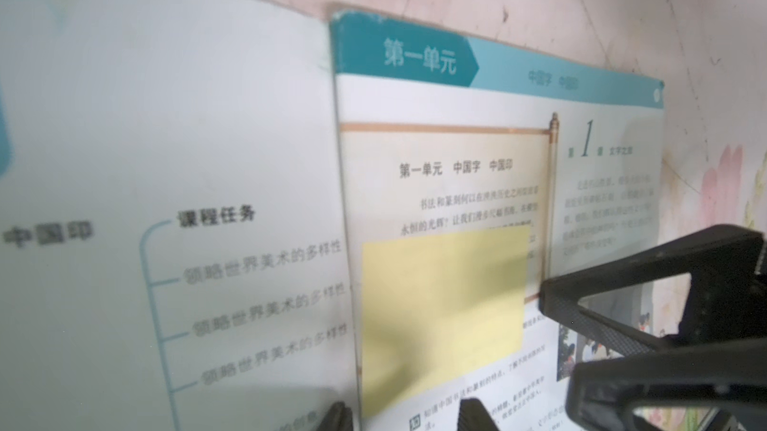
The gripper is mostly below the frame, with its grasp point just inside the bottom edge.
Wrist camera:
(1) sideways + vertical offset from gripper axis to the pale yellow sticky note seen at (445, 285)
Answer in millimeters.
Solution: 13 mm right / 26 mm up.
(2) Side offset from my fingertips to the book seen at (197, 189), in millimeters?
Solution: 45 mm left.
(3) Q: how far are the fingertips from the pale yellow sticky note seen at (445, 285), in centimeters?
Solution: ~4.0 cm.
